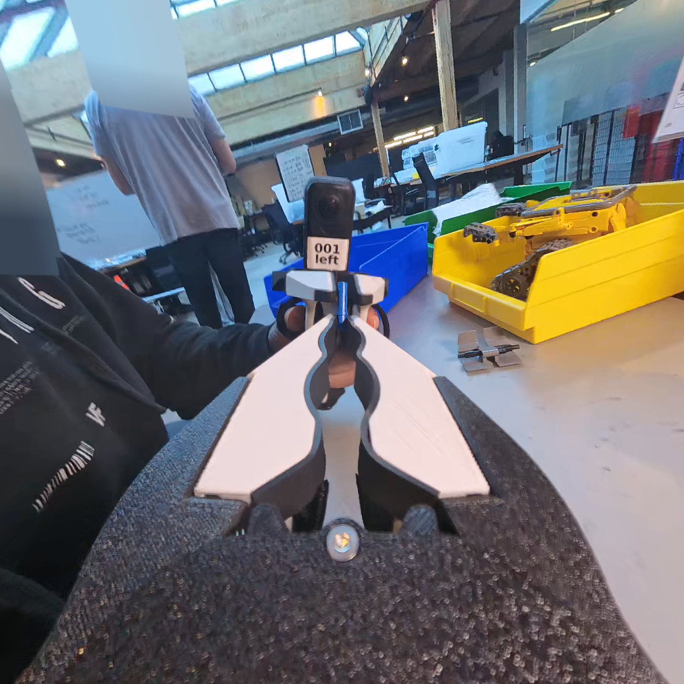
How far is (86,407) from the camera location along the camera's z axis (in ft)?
0.780

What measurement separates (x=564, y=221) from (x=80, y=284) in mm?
540

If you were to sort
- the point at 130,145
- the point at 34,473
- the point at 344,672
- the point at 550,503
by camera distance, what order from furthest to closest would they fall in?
the point at 130,145 > the point at 34,473 > the point at 550,503 > the point at 344,672

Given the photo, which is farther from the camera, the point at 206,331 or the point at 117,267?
the point at 117,267

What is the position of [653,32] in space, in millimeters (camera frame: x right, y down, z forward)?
(3320, -3298, 3218)

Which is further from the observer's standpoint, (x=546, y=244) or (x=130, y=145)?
(x=130, y=145)

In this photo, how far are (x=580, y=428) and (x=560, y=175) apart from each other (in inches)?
247.92

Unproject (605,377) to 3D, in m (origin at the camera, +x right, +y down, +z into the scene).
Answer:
(0.233, 0.031, 0.262)

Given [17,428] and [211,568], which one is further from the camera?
[17,428]

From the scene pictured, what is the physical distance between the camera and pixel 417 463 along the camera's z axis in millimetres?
68

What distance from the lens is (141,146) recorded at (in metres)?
1.316

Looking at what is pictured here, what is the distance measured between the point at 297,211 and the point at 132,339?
2628mm

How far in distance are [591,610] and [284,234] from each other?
4128 millimetres

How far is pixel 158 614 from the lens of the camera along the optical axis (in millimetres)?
43

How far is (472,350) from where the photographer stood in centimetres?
33.8

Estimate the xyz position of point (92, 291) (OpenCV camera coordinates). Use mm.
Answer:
(-275, -55, 339)

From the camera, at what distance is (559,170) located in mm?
4795

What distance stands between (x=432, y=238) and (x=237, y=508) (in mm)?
831

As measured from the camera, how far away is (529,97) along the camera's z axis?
15.832 feet

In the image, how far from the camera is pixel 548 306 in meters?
0.306

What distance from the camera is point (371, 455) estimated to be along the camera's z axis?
0.232 feet

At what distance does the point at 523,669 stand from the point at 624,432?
0.251 metres

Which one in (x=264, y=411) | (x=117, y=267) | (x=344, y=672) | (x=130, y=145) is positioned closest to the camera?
(x=344, y=672)
